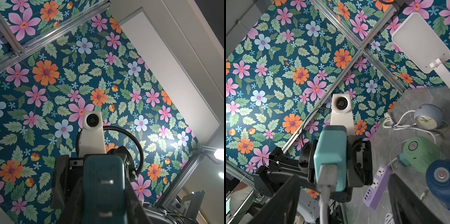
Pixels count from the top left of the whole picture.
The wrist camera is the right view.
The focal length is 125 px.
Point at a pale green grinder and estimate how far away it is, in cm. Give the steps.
Position in the image: (421, 152)
Edges: (409, 162), (432, 142)
Size in the image = sqrt((432 - 409)**2 + (162 - 142)**2) = 30 px
Real size ~ 7.9 cm
Depth = focal length * real size / size in the image = 125 * 7.9 / 30 = 32.9 cm
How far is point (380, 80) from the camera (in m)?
0.896
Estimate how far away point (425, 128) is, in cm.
50.7
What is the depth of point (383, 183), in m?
0.491
